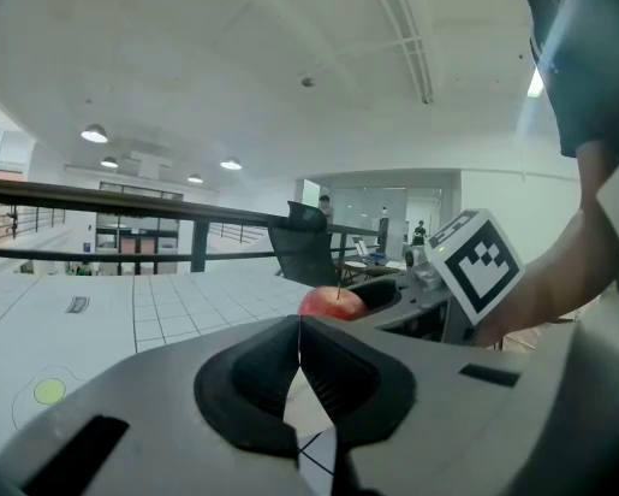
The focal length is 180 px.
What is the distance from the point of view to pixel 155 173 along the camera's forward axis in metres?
4.12

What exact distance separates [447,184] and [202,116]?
610.6 centimetres

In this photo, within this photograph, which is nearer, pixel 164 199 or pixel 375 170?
pixel 164 199

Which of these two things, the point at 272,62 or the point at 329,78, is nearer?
the point at 272,62

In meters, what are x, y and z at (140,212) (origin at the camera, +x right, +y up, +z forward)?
(-0.615, 0.113, 0.497)

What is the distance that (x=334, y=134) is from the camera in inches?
133.73

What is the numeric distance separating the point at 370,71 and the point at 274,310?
3507 mm

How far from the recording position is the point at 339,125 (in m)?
3.32

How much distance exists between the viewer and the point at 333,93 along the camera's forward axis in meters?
2.69

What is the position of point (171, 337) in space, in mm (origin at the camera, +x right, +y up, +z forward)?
(-244, -169, 265)

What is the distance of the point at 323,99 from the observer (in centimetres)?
291.4

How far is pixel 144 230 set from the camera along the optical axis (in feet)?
16.43

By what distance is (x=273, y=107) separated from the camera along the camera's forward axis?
3.20 metres

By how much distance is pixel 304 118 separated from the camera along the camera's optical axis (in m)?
3.65

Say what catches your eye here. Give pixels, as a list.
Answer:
- apple (329, 302)

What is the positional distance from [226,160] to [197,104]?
1475mm

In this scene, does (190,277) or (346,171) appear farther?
(346,171)

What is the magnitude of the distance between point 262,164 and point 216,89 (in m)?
2.27
